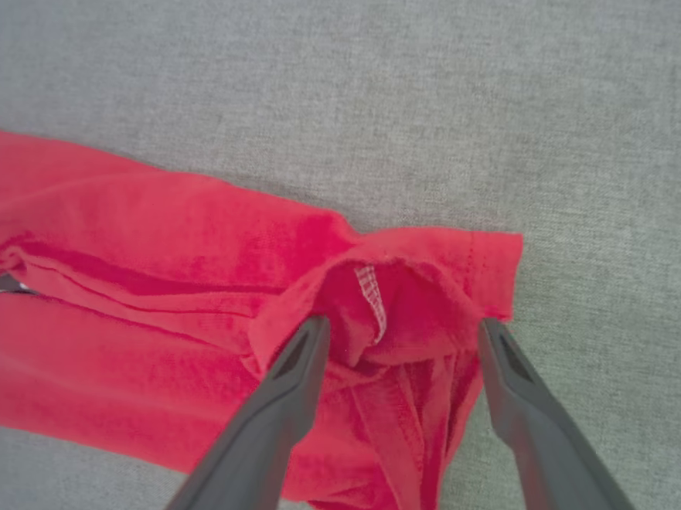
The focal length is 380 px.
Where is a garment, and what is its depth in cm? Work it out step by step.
Position in the image: (176, 266)
Opposite edges: (155, 462), (214, 178)
Size in pixels = √((214 - 155)² + (462 - 178)²) = 290 px
Actual size ≈ 12.1 cm
Distance = focal length × actual size / size in pixels = 380 × 12.1 / 290 = 15.9 cm
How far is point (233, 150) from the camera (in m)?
0.166
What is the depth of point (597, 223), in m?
0.138
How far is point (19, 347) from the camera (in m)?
0.164
